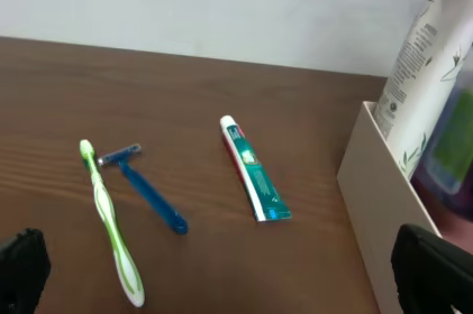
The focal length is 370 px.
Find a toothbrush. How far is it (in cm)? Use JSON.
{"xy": [130, 278], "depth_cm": 25.1}
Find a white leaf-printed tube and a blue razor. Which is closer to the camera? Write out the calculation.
White leaf-printed tube: at (442, 33), depth ≈ 25.1 cm
Blue razor: at (117, 158), depth ≈ 36.9 cm
Compare the depths: 25.1 < 36.9
Closer to the camera: white leaf-printed tube
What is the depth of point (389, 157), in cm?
26.2
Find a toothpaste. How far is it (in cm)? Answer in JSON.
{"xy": [267, 204], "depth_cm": 32.3}
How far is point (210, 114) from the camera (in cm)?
46.3
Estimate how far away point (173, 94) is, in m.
0.502
